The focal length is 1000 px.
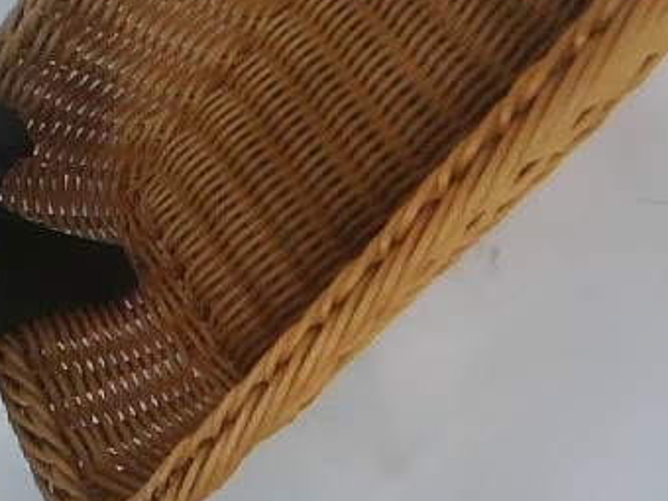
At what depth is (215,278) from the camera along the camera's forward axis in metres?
0.380

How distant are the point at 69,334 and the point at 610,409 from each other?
0.180m

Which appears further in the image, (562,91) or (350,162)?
(350,162)

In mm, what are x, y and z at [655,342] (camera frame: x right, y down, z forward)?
(91, 26, 288)

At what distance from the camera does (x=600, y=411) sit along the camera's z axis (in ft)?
0.966

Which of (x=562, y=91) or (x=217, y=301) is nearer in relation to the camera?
(x=562, y=91)

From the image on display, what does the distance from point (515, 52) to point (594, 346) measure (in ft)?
0.314

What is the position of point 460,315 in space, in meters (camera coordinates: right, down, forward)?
(0.041, 0.021, 0.325)

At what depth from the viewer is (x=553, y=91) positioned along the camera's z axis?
0.239 metres

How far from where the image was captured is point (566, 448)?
29.9 cm

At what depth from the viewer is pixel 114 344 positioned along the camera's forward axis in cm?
35.5

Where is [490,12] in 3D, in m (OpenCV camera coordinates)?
(0.051, -0.078, 0.326)

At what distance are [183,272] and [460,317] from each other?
118mm

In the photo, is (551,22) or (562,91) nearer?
(562,91)

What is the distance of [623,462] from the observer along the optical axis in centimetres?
28.8

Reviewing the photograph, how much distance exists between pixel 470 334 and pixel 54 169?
17.0 centimetres

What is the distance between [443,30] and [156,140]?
13.0 cm

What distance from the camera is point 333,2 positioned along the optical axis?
366 mm

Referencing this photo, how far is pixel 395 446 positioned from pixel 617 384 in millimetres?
77

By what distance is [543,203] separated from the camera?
0.315 metres

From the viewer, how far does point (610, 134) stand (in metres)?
0.306
